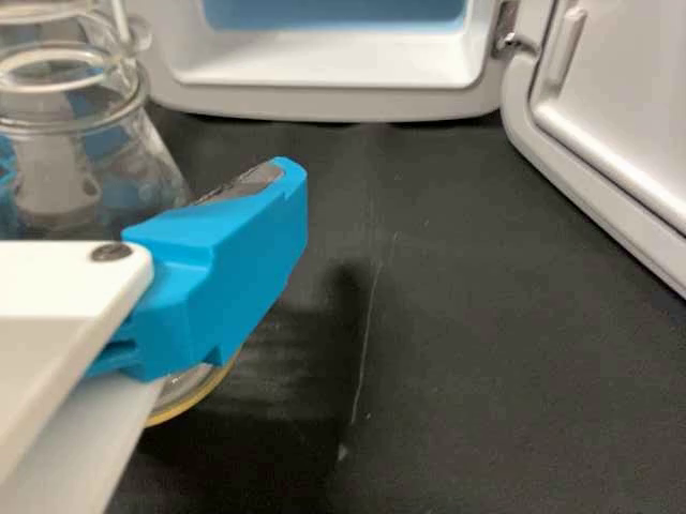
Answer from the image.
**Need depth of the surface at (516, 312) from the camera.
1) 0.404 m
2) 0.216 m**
2)

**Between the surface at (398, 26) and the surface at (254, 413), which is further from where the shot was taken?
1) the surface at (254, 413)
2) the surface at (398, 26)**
2)

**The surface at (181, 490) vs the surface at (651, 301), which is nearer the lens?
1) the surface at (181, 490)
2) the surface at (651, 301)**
1)

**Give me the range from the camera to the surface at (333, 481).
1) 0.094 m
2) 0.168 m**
2)

